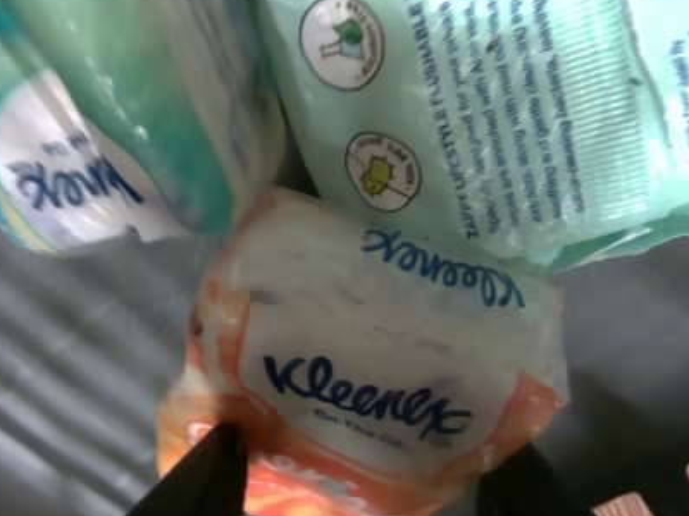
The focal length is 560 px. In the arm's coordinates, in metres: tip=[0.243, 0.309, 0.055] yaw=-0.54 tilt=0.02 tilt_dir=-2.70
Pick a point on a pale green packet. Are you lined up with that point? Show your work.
Pale green packet: pixel (567, 102)
Spot straight below the gripper: (329, 455)
Gap right in the picture ≈ 0.030 m
Gap up in the picture ≈ 0.059 m
Picture right, in the arm's axes = (cos(yaw), sin(yaw)) = (cos(-0.54), sin(-0.54)) = (0.858, -0.514)
Picture up, in the arm's axes = (-sin(yaw), cos(yaw)) = (0.514, 0.858)
Move = gap right × picture right + gap up × picture up = 0.030 × (0.858, -0.514) + 0.059 × (0.514, 0.858) = (0.056, 0.035) m
New position = tip + move = (0.243, 0.309) + (0.056, 0.035) = (0.299, 0.344) m
Distance to move = √(0.056² + 0.035²) = 0.066 m
Lined up (within 0.02 m)? 0.066 ≥ 0.02, so no
